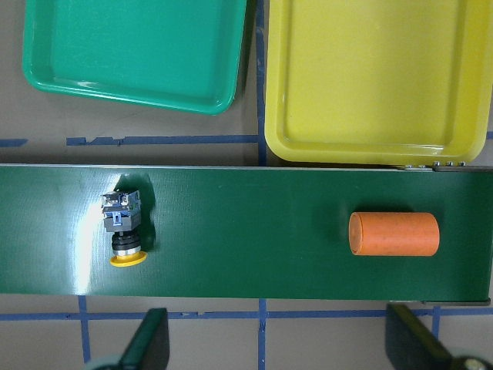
### Before the grasp: does the orange cylinder fit within a 1in grip aperture? Yes or no?
No

### Quick one: depth of the orange cylinder? No need to be exact.
Approx. 14in

### Measure the orange cylinder for me, longest side. No need to be exact.
Approx. 3in

